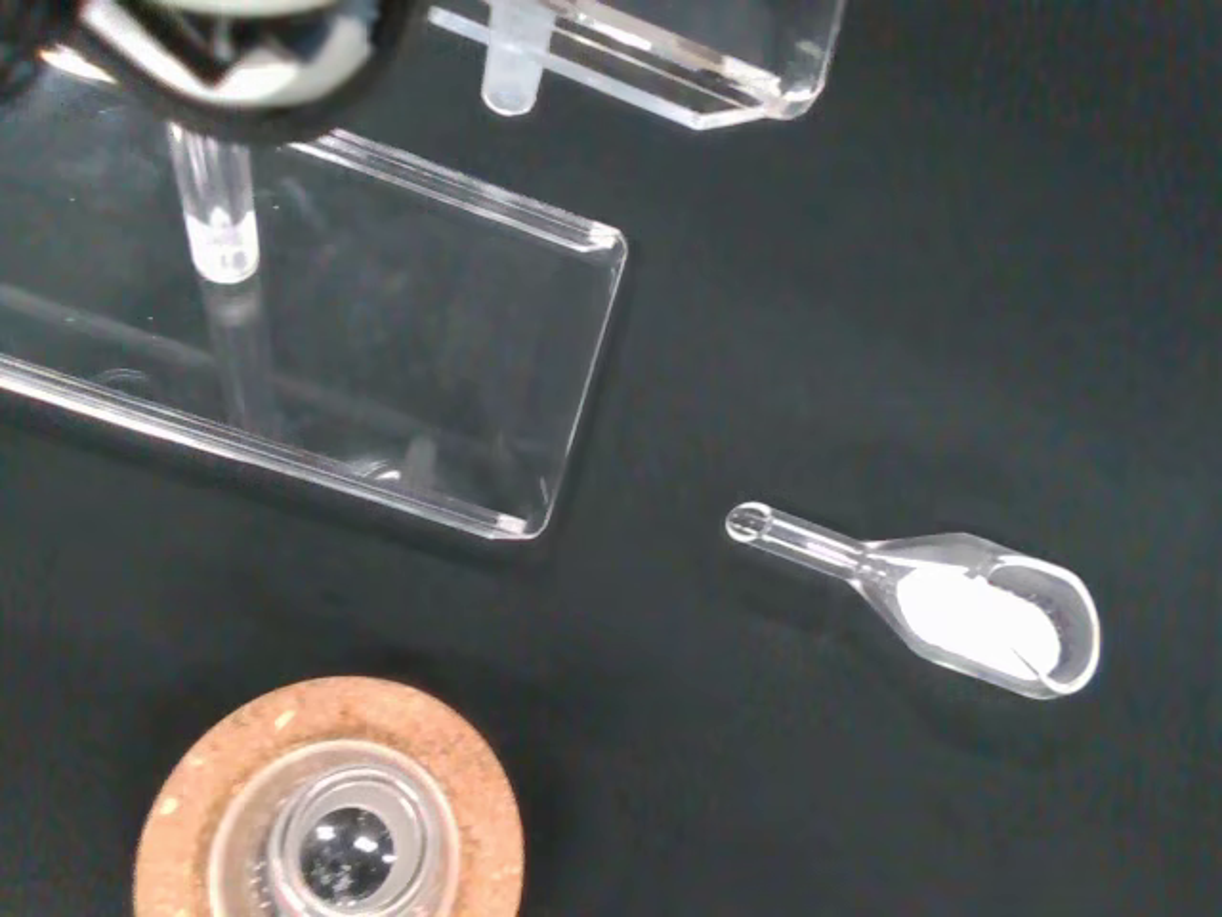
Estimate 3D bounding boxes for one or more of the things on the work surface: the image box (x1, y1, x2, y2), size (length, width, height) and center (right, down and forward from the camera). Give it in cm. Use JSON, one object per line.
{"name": "clear glass scoop", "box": [726, 502, 1100, 699], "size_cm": [10.3, 3.2, 2.1], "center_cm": [8.2, 3.6, 31.3]}

